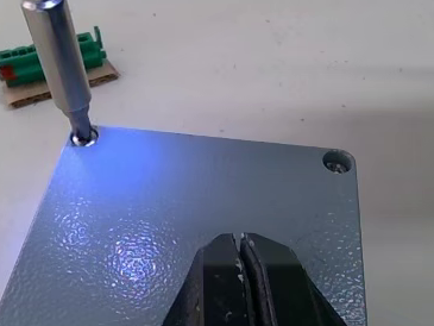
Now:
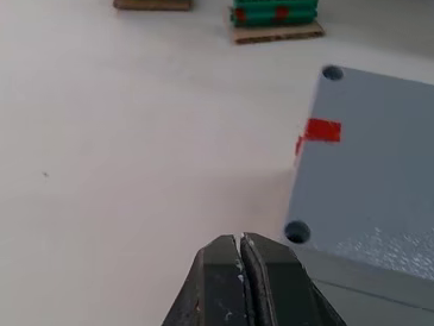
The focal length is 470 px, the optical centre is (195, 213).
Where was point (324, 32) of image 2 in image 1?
[118, 74]
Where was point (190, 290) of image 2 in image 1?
on the gripper
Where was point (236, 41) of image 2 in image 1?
[11, 104]
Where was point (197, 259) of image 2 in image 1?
on the gripper
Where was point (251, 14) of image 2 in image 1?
[22, 70]
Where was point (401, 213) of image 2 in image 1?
out of view
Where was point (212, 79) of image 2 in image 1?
out of view
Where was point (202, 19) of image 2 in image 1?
out of view
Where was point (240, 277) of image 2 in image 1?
on the gripper
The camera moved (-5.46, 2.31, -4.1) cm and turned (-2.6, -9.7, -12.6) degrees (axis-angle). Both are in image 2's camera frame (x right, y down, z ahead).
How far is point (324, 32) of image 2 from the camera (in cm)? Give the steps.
Same point in image 1: (118, 74)
Lens distortion: small
Without the rotation = (118, 74) rotated by (2.6, 9.7, 12.6) degrees = (232, 47)
Shift in x = 232 − 324 = -92 px
Pixels from centre = 232 − 195 = 37 px
Depth = (focal length × move right − pixels from centre × move ahead) / shift = (470 × (-5.46) − 37 × (-4.1)) / (-92) = (-2566.2 − (-151.7)) / (-92) = -2414.5 / (-92) = 26.2 cm
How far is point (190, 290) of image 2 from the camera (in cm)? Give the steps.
Same point in image 1: it moves with the camera, so can't triangulate
Depth by eye ≈ 7.5 cm
